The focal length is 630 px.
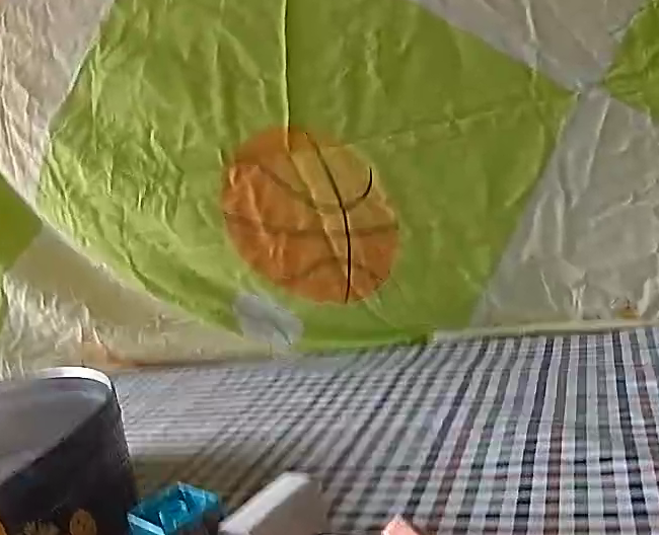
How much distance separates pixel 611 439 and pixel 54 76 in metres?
0.607

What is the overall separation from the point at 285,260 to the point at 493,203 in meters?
0.186

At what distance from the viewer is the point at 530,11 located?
1.528 feet

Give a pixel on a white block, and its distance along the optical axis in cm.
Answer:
(269, 526), 23.3 cm

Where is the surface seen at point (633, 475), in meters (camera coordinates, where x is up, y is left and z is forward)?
(-0.100, -0.146, 0.265)

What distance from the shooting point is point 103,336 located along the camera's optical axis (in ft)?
2.123

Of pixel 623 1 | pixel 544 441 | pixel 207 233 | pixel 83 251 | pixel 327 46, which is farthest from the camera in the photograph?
pixel 83 251

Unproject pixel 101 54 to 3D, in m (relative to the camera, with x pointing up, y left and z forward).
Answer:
(0.215, 0.235, 0.566)

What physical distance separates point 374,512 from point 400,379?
0.647 feet

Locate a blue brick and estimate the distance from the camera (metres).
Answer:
(184, 531), 0.230 metres

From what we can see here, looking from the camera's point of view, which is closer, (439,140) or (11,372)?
(439,140)

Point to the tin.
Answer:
(12, 461)

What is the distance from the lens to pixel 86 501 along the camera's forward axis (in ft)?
0.929

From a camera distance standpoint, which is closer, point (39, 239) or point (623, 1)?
point (623, 1)

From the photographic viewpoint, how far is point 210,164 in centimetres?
55.7

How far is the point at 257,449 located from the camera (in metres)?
0.396

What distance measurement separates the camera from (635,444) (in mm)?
297

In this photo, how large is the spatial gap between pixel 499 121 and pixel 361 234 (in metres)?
0.148

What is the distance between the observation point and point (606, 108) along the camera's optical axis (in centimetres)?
46.2

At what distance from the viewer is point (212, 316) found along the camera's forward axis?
61.0cm
